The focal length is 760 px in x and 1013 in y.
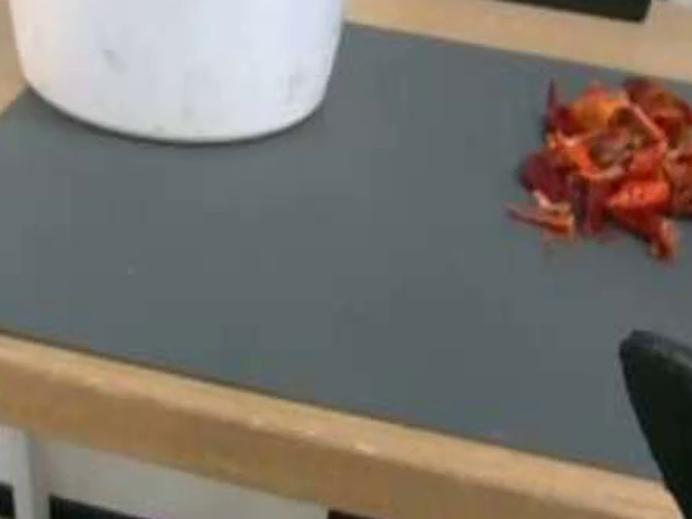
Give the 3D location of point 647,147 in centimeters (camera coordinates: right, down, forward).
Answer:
(16.0, -4.5, 43.7)

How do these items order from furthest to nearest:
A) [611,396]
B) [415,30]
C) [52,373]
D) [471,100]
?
1. [415,30]
2. [471,100]
3. [611,396]
4. [52,373]

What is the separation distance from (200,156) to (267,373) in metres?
0.147

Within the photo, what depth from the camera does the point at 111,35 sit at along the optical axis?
0.362 metres

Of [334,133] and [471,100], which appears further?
[471,100]

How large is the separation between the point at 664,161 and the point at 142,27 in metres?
0.291

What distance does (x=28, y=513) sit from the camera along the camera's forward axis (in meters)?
1.082

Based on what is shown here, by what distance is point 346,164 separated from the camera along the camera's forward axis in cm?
40.9

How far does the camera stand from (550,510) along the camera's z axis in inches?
9.83

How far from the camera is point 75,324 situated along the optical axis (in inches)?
10.51

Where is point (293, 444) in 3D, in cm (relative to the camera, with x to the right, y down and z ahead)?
(-1.8, 4.6, 25.0)

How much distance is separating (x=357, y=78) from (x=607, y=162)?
0.531 ft

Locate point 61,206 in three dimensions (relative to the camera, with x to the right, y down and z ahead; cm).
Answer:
(-12.7, -1.8, 32.7)

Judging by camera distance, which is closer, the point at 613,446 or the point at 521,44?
the point at 613,446

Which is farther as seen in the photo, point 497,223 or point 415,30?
point 415,30

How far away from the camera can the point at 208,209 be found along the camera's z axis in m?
0.347

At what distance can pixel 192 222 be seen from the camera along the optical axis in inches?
13.27

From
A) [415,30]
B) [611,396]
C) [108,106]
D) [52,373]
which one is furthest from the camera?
[415,30]

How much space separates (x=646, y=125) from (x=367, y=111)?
0.152 m

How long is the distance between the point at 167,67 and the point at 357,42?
8.88 inches

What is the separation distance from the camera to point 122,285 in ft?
0.953

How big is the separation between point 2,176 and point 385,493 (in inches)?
8.31

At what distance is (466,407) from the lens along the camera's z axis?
27.3cm
